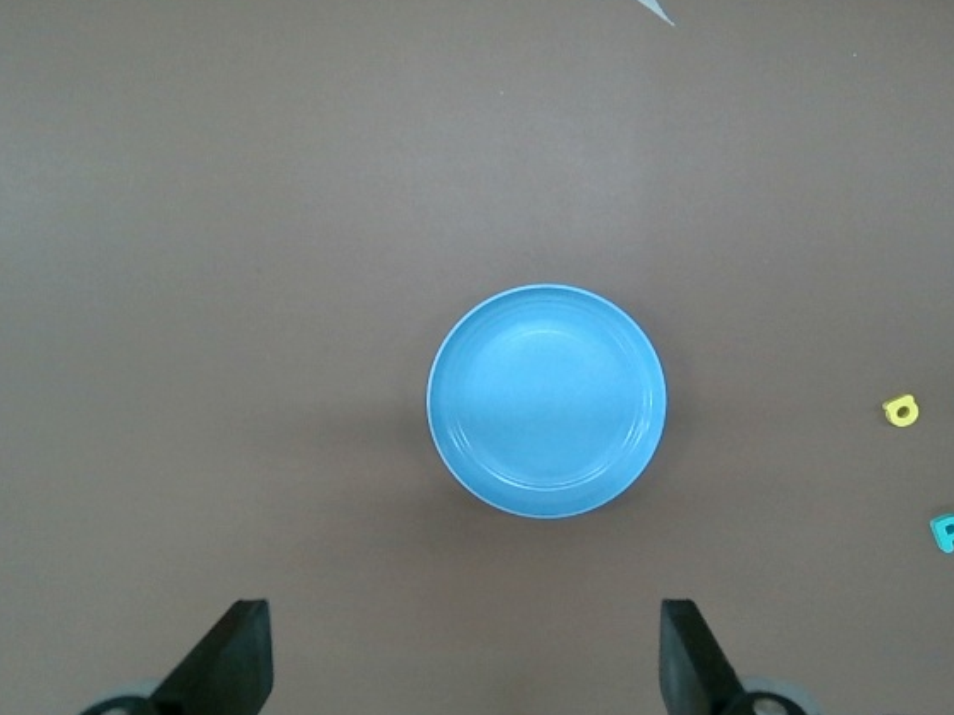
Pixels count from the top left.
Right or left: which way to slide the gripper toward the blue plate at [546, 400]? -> right
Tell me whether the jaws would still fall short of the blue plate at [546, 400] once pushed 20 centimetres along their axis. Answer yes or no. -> yes
